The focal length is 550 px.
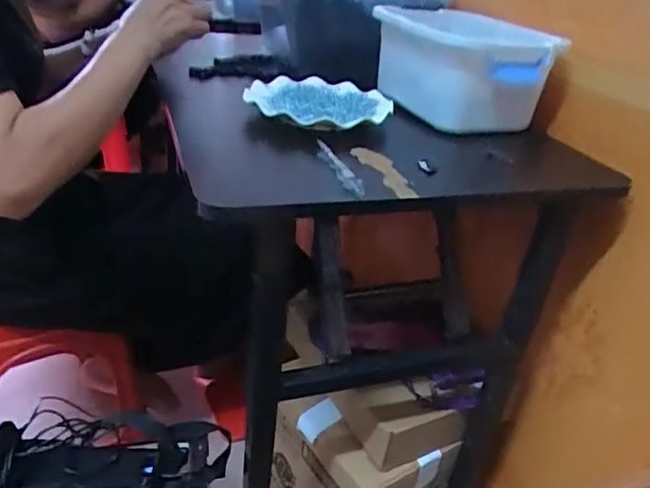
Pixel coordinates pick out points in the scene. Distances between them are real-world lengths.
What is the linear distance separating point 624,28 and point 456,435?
62.4cm

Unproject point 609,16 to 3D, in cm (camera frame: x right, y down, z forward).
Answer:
(36.6, -29.4, 71.1)

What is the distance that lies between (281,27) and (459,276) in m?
0.969

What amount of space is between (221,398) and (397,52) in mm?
886

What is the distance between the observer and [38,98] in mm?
616

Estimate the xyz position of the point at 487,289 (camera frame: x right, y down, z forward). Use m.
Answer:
(0.219, 0.061, 0.743)

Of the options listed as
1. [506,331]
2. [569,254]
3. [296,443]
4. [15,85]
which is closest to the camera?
[15,85]

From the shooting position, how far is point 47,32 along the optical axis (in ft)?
4.273

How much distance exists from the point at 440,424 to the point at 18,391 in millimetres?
954

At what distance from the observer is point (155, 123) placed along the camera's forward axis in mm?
1191

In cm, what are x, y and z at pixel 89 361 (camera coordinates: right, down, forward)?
(-47.1, 23.5, 110.6)

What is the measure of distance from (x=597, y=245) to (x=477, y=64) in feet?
0.896

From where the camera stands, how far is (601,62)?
0.739 meters

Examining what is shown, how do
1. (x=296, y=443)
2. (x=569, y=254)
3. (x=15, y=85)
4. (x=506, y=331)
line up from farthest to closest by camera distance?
(x=296, y=443), (x=506, y=331), (x=569, y=254), (x=15, y=85)

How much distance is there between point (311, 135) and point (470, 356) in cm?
39.6

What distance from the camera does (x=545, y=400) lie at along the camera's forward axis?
827 millimetres

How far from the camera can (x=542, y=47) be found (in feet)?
2.221

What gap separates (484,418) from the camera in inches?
33.53

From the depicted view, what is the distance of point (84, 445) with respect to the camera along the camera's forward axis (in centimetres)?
76.9

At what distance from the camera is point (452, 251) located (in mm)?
707

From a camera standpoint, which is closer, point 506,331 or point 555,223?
point 555,223

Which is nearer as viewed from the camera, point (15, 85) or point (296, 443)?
point (15, 85)

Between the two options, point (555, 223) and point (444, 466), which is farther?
point (444, 466)
